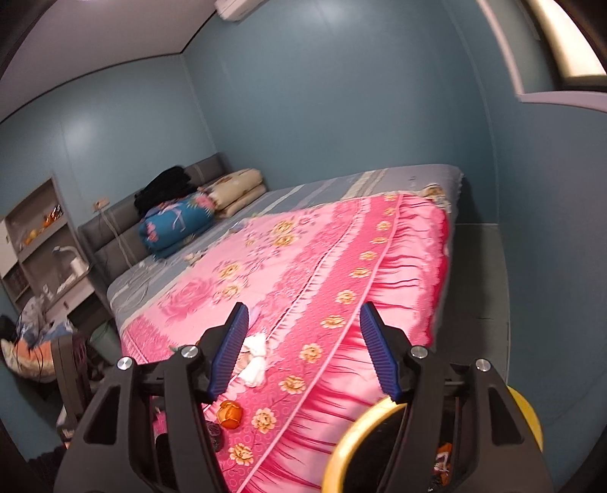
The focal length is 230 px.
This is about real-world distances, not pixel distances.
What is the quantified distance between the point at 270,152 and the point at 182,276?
149.7 centimetres

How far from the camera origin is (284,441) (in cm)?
28.4

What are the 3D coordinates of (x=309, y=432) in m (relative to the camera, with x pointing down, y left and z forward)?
(0.303, -0.006, 0.290)

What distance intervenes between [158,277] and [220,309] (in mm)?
874

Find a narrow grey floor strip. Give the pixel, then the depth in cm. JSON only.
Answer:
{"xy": [478, 296], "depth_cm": 88.9}

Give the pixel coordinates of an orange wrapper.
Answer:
(442, 459)

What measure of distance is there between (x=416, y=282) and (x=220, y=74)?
2.62m

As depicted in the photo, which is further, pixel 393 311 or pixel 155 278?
pixel 155 278

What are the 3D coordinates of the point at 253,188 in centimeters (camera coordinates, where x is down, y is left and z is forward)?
(-57.6, 50.9, 222.5)

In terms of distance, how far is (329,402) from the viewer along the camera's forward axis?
0.33 m

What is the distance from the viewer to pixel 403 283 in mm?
525

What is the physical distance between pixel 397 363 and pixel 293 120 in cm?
204.5

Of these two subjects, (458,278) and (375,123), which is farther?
(375,123)

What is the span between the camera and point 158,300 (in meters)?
0.98

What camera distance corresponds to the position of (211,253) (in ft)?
3.95

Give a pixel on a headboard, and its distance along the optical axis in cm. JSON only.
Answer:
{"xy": [125, 228], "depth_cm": 169.4}

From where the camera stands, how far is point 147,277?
1377mm

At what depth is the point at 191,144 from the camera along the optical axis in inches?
90.55

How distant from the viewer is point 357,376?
0.36 meters
